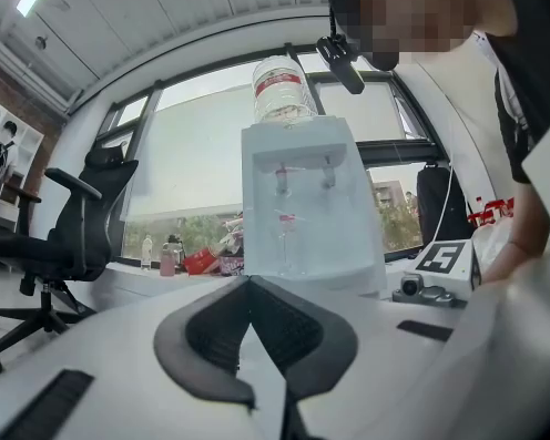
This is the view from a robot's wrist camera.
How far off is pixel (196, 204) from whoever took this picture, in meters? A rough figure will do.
Pixel (196, 204) sits about 1.08 meters away.
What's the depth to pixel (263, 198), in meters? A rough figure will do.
Its depth is about 0.39 meters.
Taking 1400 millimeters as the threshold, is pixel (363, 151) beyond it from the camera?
no
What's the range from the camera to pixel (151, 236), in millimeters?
Looks like 1063 millimeters.
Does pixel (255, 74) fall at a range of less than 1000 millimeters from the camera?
yes
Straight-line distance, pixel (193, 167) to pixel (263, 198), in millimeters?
Roughly 1013 millimeters in a straight line.
